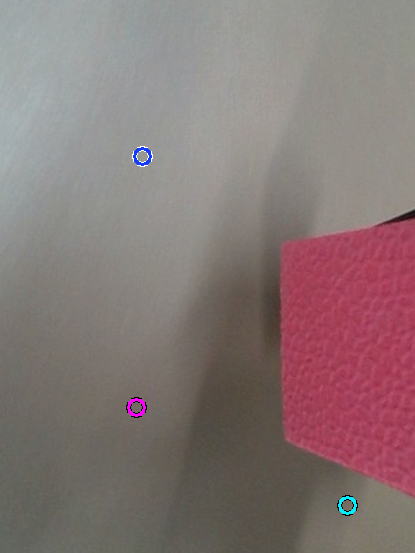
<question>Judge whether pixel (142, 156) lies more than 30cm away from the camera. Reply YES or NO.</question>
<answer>NO</answer>
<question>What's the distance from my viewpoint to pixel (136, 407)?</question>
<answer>It's 17.7cm away.</answer>
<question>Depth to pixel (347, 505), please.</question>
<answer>Its depth is about 21.0cm.</answer>
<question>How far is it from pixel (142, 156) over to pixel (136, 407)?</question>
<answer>They're about 8.3cm apart.</answer>
